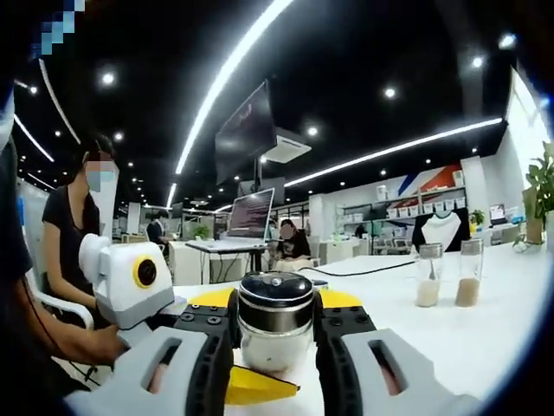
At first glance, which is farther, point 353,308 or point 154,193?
point 154,193

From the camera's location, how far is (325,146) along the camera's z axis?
3.799 metres

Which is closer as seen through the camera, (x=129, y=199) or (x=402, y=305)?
(x=402, y=305)

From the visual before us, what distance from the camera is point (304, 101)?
8.174 feet

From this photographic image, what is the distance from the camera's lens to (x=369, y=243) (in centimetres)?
390.9

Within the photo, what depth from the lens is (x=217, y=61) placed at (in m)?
1.636

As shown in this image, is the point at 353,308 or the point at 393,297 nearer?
the point at 353,308

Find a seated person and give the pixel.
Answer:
(81, 226)

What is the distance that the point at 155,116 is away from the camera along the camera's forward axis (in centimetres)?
244.7

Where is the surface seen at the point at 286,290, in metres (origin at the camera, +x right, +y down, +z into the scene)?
(0.007, 0.049, 0.100)

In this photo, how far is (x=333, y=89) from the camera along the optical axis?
2168 mm

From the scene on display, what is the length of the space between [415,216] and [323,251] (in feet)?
9.141

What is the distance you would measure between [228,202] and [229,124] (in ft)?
15.479

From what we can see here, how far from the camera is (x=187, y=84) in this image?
193.1 centimetres

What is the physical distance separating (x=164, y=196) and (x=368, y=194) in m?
6.729

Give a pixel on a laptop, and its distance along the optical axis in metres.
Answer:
(246,217), 0.885 metres

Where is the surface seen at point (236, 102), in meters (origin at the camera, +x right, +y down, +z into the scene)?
(-0.597, -1.647, 2.483)

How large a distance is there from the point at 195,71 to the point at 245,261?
252.8 cm

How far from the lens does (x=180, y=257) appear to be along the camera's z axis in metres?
1.756
